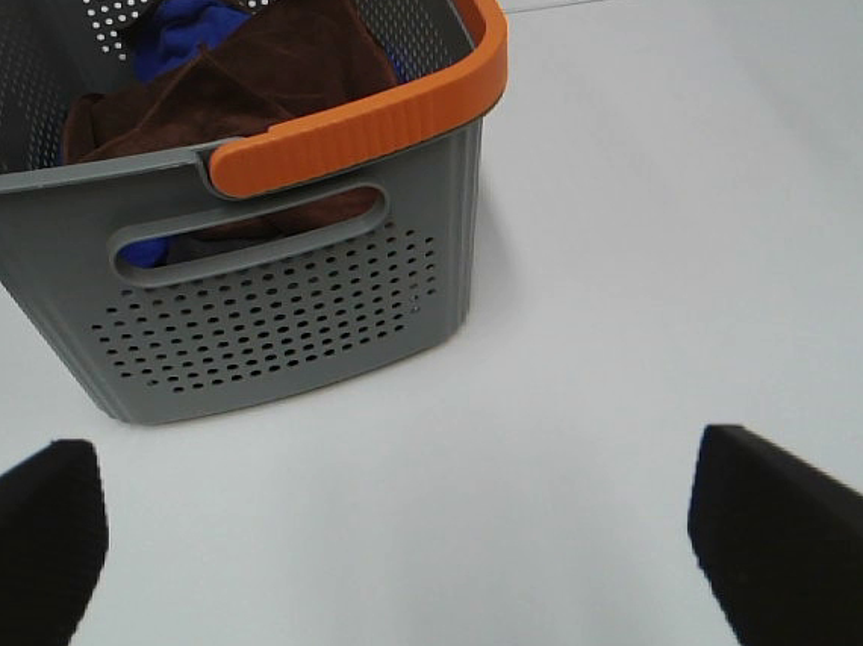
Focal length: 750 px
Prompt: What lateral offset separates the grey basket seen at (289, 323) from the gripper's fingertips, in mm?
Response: 49 mm left

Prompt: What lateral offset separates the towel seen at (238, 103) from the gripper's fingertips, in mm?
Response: 99 mm left

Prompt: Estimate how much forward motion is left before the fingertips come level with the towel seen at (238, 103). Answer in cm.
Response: 41.7 cm

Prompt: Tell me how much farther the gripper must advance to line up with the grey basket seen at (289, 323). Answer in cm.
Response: 24.5 cm

